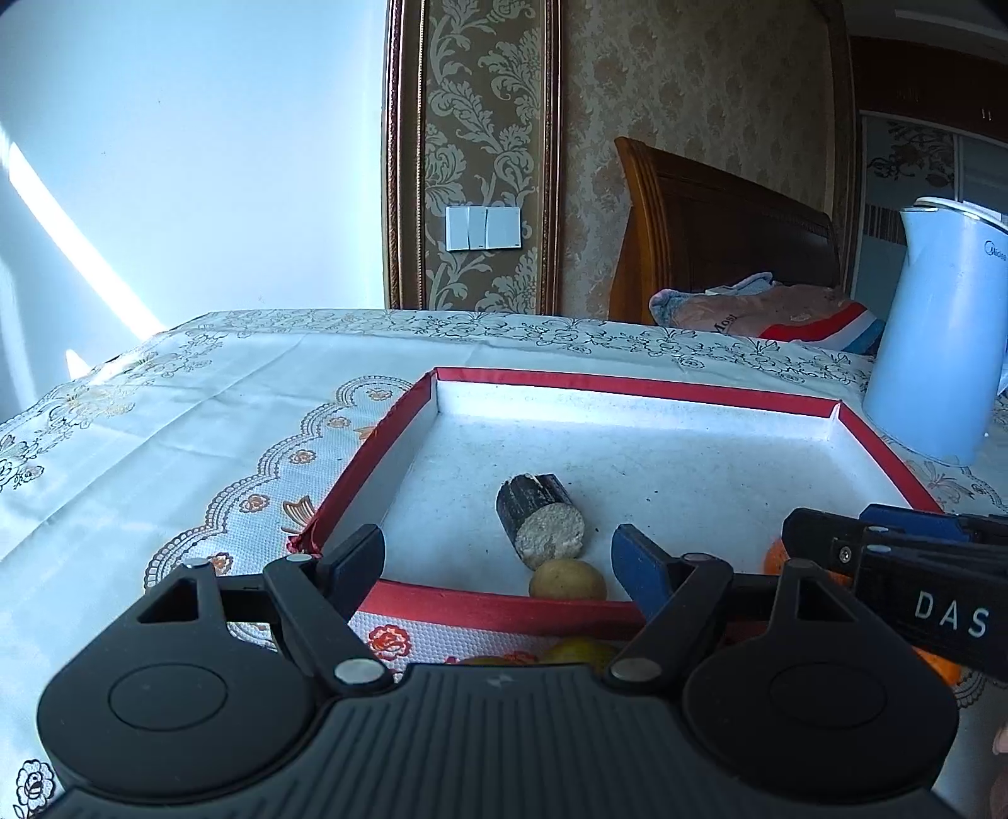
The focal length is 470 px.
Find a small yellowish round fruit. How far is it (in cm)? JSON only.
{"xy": [567, 579], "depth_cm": 16.7}
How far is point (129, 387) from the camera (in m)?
0.381
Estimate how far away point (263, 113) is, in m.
0.627
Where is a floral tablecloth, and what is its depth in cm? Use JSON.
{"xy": [189, 409], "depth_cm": 33.7}
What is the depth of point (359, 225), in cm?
79.0
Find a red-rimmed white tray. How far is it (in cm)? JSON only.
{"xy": [391, 435], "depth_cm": 26.2}
